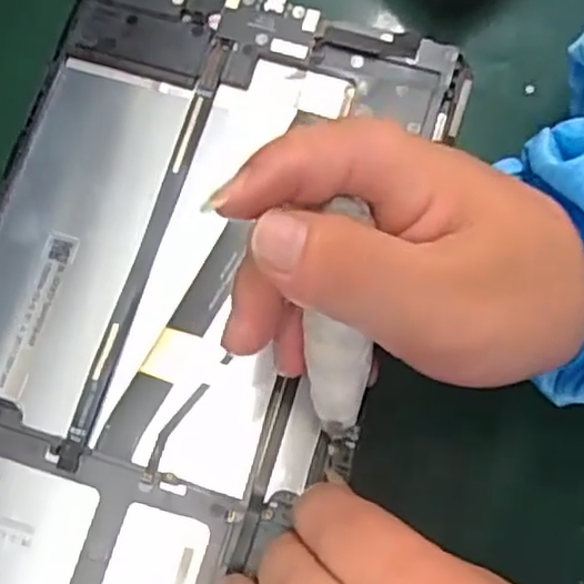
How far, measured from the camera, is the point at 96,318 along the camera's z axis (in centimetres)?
25.0

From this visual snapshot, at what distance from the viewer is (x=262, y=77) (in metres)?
0.282

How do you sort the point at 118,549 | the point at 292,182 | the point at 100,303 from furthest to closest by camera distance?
the point at 100,303 → the point at 118,549 → the point at 292,182

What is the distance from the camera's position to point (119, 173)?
0.271 metres

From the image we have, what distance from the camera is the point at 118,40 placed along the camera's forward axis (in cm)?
28.3

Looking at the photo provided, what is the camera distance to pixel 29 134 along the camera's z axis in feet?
0.896

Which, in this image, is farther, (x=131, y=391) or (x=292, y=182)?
(x=131, y=391)

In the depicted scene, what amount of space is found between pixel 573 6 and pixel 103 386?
0.254m

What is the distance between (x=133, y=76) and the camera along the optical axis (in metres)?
0.280

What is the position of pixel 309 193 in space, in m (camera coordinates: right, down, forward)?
(0.004, -0.023, 0.181)

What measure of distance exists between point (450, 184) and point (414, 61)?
112mm

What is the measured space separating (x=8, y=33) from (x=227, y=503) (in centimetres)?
23.8

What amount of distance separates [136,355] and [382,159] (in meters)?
0.111

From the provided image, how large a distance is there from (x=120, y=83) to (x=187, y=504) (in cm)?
15.9

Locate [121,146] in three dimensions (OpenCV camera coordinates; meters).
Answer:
(-0.064, -0.054, 0.275)

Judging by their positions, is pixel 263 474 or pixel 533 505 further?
pixel 533 505

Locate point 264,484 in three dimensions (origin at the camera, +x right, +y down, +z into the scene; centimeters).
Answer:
(-0.9, 6.3, 23.6)

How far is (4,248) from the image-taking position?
25.9 cm

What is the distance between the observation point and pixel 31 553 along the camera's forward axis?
225 mm

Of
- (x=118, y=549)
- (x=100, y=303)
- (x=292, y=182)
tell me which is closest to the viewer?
(x=292, y=182)

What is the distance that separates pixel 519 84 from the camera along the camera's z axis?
0.317 meters

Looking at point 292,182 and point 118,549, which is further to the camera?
point 118,549
